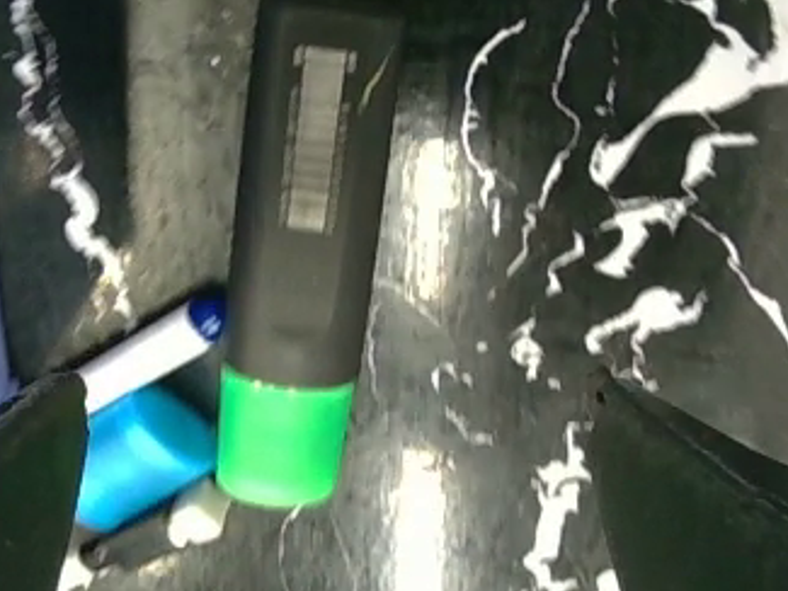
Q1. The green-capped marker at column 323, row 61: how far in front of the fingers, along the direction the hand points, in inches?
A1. About 1.8 in

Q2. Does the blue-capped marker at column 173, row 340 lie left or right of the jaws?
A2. Left

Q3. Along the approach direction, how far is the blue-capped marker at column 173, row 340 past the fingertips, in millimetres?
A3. About 33 mm

